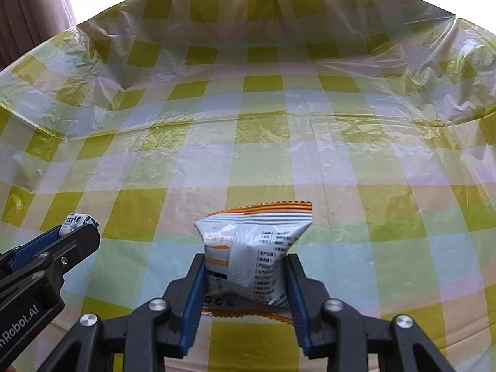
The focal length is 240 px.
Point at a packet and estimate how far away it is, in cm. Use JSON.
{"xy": [248, 242], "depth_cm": 10.1}
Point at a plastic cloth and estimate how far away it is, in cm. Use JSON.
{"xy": [238, 84], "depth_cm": 32.1}
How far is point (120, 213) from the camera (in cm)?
20.1
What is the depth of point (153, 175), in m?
0.225
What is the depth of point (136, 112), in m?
0.310
